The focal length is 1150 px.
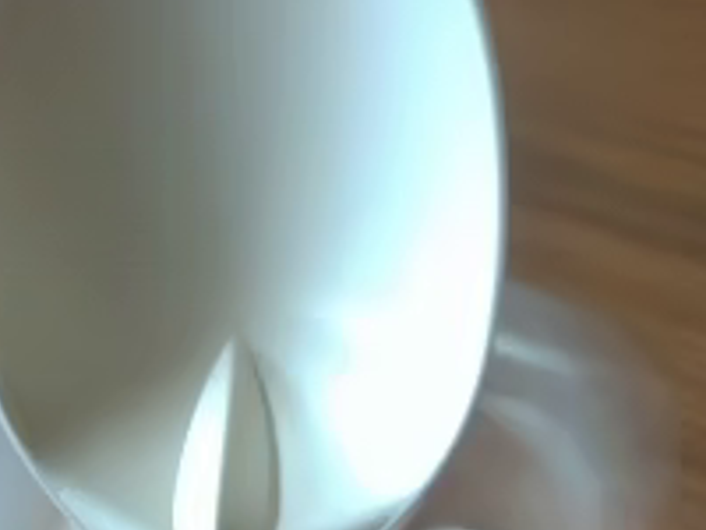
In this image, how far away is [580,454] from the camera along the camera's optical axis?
24.3 centimetres

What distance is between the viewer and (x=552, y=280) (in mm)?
250

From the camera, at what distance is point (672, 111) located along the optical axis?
9.70 inches

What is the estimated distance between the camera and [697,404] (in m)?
0.237

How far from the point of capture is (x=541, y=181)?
0.253 m

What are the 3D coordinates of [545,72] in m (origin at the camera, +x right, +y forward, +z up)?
(0.041, 0.256, 0.042)

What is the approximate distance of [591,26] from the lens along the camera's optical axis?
0.254m

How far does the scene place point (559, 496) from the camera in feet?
0.799

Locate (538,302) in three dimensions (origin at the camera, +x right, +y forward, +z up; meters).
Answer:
(0.038, 0.250, -0.008)

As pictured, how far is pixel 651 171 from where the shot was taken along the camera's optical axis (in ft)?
0.807

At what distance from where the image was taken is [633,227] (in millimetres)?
246

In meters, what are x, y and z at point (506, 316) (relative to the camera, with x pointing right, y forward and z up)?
(0.032, 0.251, -0.011)
